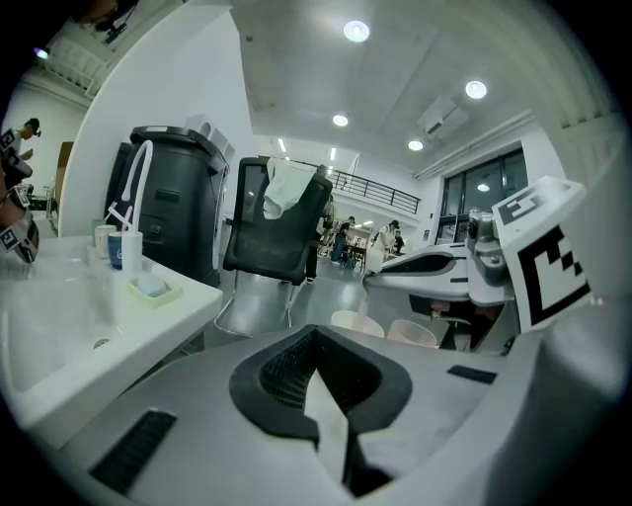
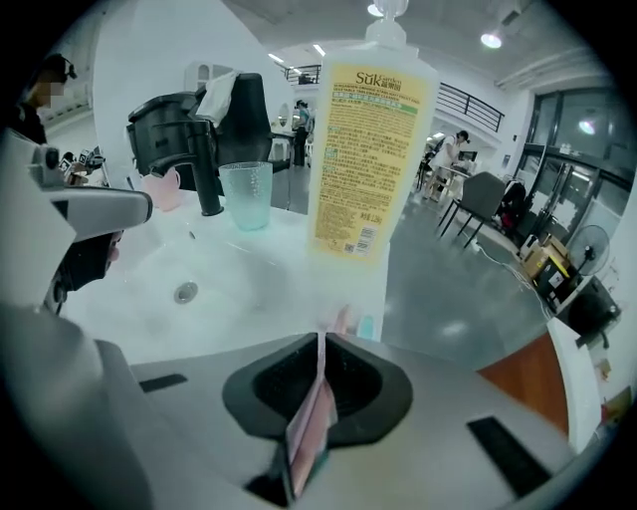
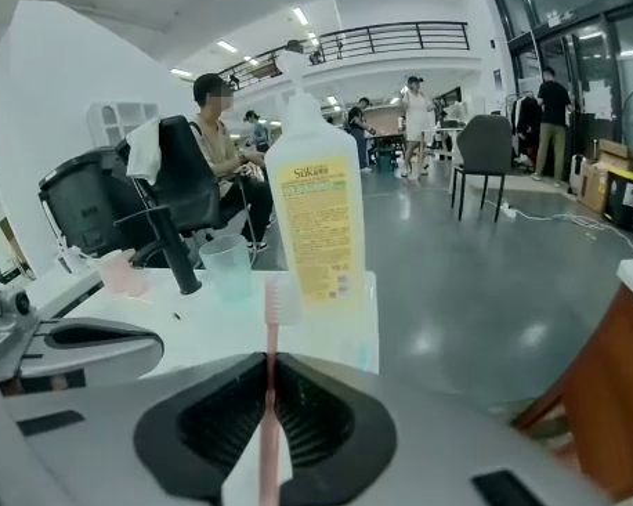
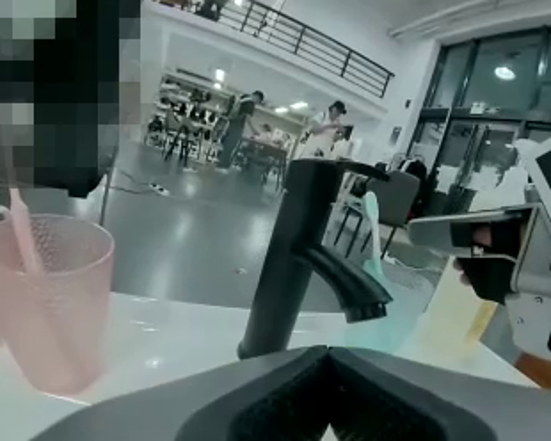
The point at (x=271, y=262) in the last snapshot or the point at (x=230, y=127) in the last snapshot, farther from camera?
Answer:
the point at (x=230, y=127) in the last snapshot
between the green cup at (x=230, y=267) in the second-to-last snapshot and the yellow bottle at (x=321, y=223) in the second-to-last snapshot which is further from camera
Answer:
the green cup
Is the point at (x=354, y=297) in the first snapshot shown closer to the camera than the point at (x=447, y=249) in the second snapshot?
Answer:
no
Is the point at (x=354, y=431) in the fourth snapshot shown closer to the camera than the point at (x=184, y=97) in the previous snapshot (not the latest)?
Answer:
yes
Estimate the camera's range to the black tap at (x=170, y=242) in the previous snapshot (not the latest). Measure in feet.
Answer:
approx. 1.0 ft
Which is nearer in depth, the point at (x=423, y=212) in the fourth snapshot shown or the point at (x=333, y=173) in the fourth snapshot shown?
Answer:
the point at (x=333, y=173) in the fourth snapshot shown
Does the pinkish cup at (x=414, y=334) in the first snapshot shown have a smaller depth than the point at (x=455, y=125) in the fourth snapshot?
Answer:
yes
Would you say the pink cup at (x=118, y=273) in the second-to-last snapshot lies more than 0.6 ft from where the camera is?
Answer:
yes
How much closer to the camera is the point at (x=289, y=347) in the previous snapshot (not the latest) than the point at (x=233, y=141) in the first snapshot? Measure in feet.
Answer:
6.1 ft
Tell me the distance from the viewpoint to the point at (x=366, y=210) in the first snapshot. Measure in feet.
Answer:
approx. 18.9 ft
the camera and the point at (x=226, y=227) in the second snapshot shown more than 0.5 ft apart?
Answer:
yes
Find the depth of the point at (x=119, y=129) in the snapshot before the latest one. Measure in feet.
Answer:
approx. 5.0 ft
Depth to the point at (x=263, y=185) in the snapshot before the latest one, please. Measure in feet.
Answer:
approx. 4.6 ft
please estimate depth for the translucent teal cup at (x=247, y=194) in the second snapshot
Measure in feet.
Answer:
approx. 0.6 ft
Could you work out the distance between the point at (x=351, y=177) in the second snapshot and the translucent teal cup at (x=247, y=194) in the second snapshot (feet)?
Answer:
approx. 0.5 ft
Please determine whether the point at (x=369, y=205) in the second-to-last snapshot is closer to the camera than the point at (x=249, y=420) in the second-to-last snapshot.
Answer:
no
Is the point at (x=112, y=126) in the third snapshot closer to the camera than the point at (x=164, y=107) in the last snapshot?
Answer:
yes
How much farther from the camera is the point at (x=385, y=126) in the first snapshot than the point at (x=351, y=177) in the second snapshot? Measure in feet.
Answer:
12.7 ft
